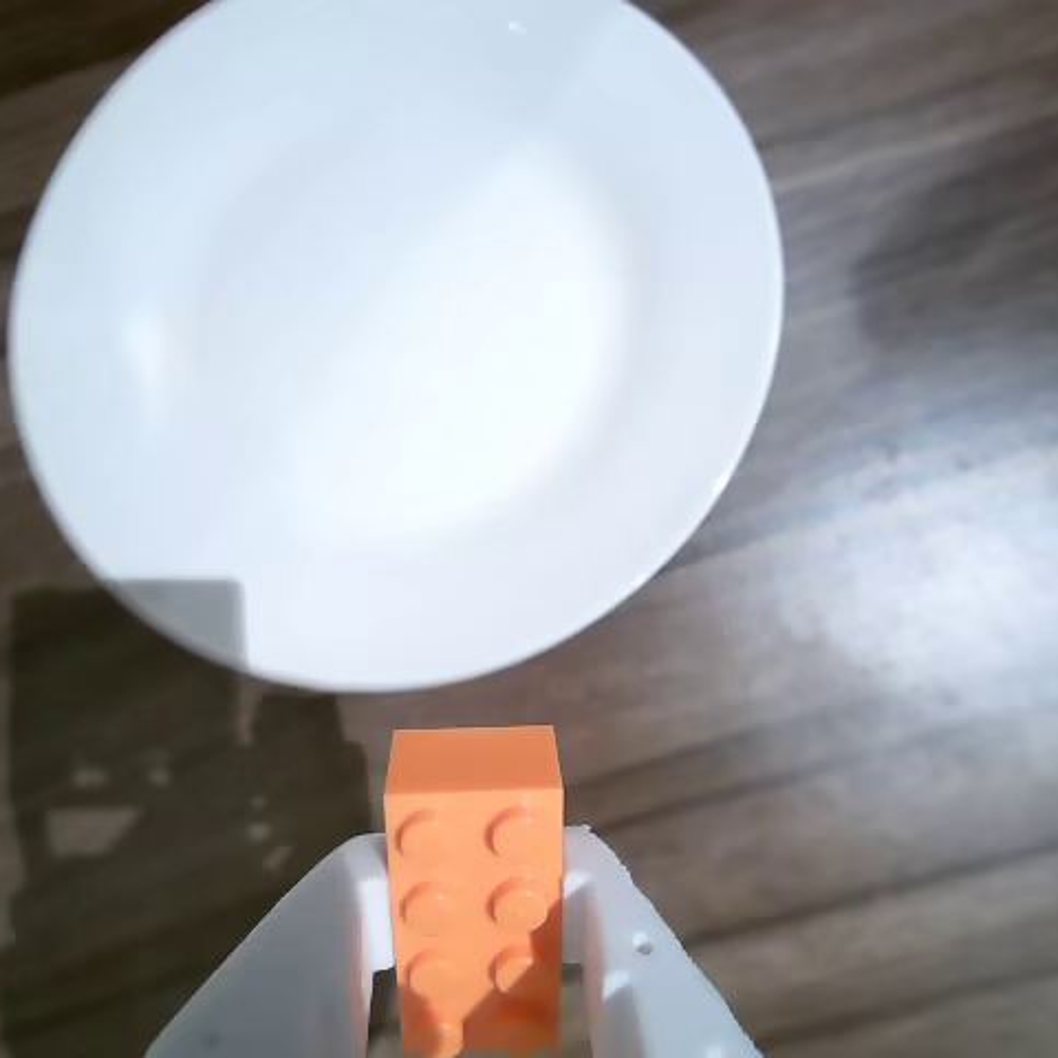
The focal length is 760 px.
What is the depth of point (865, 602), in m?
0.182
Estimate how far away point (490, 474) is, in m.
0.189
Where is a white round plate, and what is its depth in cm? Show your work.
Location: (395, 333)
Edge pixels: (9, 346), (779, 346)
Apparent size = 779 - 9 = 770 px
Actual size ~ 18.8 cm
Depth = focal length * actual size / apparent size = 760 * 18.8 / 770 = 18.6 cm
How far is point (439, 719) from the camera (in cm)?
19.3
